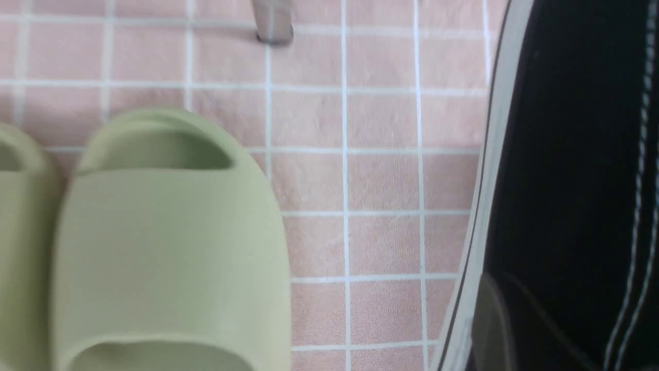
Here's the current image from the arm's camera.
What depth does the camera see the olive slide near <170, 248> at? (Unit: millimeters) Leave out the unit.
206

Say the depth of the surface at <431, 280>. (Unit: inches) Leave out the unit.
11.3

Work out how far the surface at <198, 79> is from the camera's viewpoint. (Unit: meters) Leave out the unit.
0.284

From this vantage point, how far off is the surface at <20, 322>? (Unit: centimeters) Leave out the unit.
20.3

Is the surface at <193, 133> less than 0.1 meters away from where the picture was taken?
no

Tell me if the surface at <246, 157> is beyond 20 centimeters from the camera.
yes

